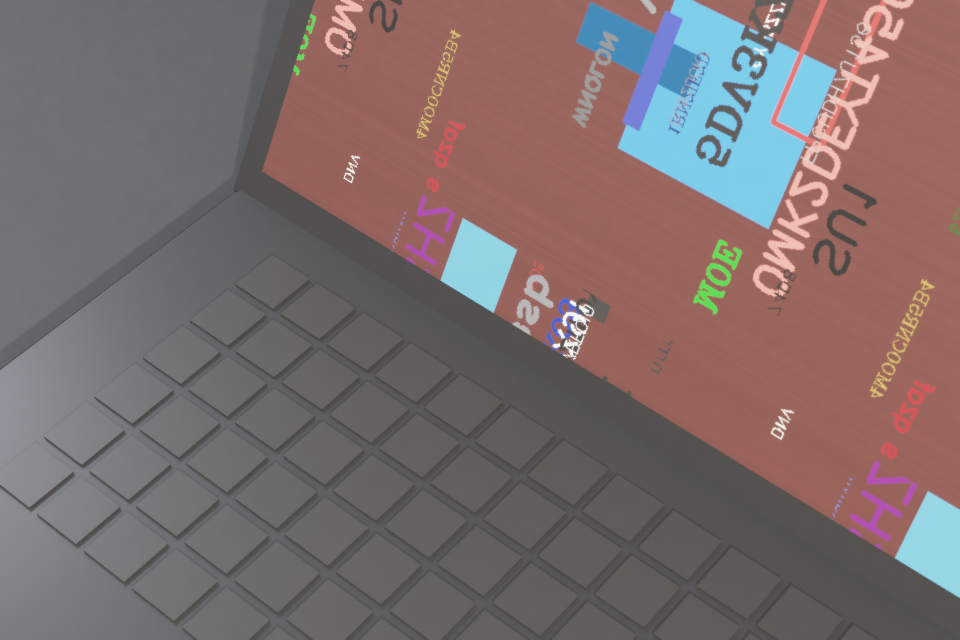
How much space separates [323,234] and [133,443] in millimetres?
95

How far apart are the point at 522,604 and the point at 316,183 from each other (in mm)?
159

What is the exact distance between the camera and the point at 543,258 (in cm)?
52.5

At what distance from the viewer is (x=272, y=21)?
661 mm

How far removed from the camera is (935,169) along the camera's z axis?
456mm

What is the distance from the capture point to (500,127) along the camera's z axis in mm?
526

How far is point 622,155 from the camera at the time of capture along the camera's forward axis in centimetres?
50.5

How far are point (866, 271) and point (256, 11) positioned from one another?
283 mm

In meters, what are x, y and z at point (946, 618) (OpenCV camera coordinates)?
(0.120, 0.077, 0.473)

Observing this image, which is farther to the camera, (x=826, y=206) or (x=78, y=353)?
(x=78, y=353)

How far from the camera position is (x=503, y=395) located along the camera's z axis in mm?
527

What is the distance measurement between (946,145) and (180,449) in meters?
0.223

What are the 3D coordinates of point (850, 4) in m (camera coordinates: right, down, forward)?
(0.093, -0.079, 0.463)

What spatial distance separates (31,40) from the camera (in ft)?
2.150

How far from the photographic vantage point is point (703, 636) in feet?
1.546

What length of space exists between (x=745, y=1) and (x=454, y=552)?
0.164 metres

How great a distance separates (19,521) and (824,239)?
0.229 m

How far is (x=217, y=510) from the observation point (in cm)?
50.1

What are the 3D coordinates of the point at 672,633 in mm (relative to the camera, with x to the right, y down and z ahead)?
(49, 81, 472)

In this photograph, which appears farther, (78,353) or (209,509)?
(78,353)

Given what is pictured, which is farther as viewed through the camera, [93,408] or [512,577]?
[93,408]
